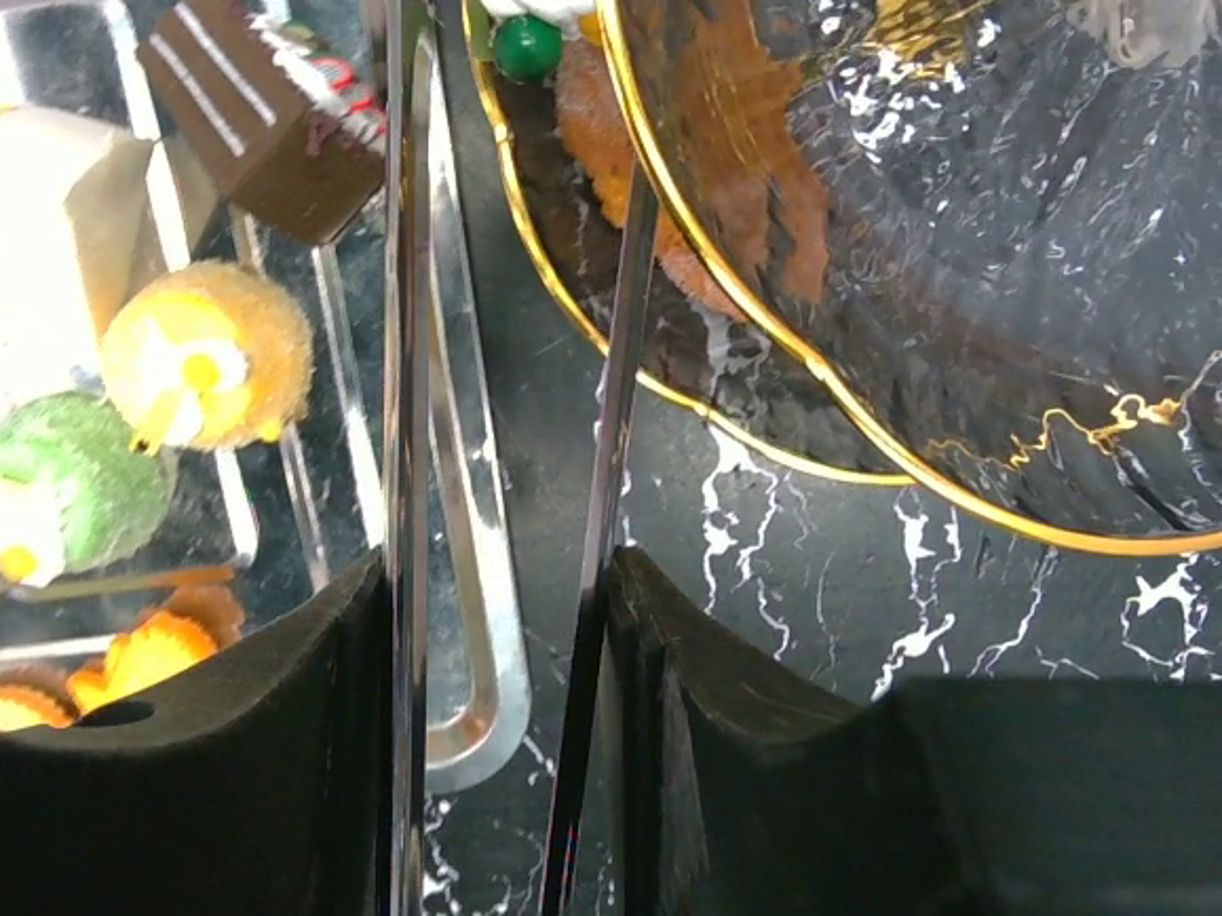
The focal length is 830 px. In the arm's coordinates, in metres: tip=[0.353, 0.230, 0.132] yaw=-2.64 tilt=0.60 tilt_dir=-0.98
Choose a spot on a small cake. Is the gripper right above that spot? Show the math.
Small cake: pixel (205, 359)
Where the gripper would land: (533, 413)
Offset right in the image ≈ -0.086 m
Offset up in the image ≈ 0.022 m
Image right, in the arm's axes = (cos(yaw), sin(yaw)) = (cos(-2.64), sin(-2.64)) = (-0.877, -0.481)
Image up, in the arm's axes = (-sin(yaw), cos(yaw)) = (0.481, -0.877)
Move = offset right × image right + offset up × image up = -0.086 × (-0.877, -0.481) + 0.022 × (0.481, -0.877) = (0.086, 0.022) m
Goal = tip + move = (0.353, 0.230) + (0.086, 0.022) = (0.439, 0.252) m
Distance to move = √(0.086² + 0.022²) = 0.089 m
Lined up (within 0.02 m)? 0.089 ≥ 0.02, so no
